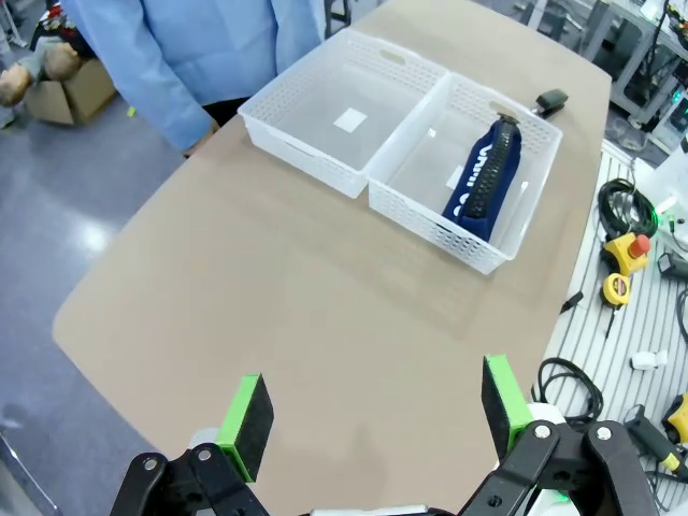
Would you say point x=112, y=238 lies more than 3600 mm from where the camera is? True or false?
False.
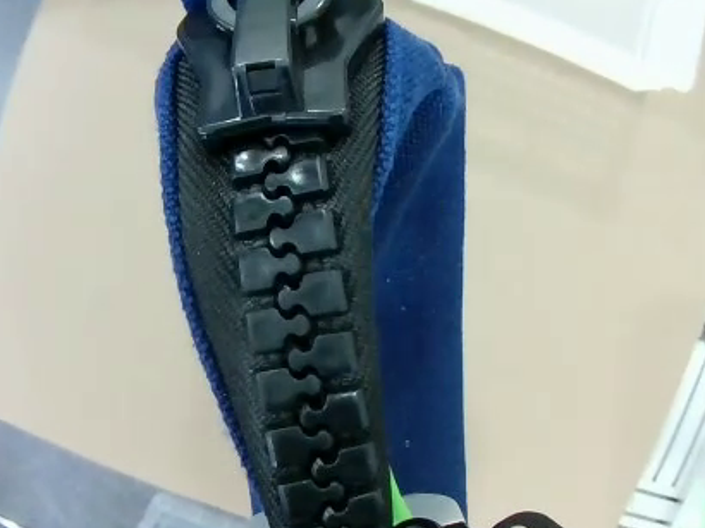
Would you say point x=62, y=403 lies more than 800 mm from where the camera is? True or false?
False.
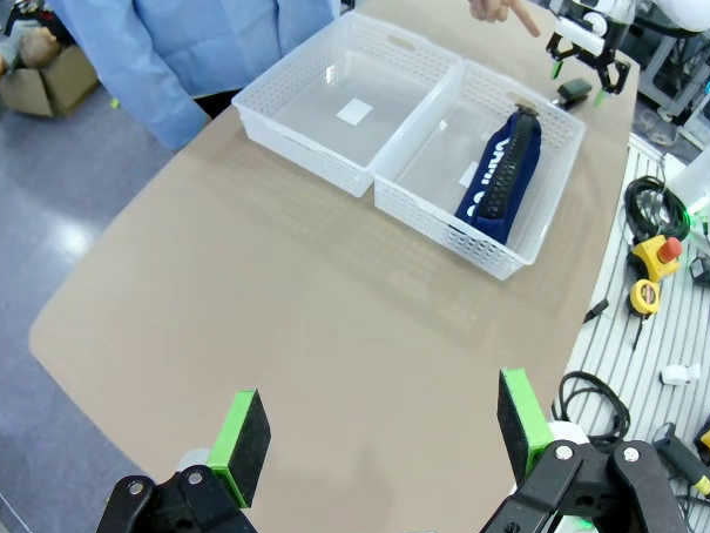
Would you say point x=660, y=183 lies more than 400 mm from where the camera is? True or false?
True.
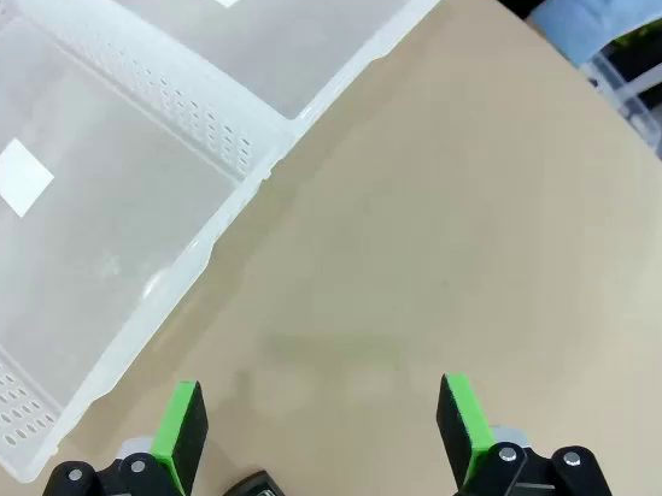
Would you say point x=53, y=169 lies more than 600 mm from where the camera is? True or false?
False.
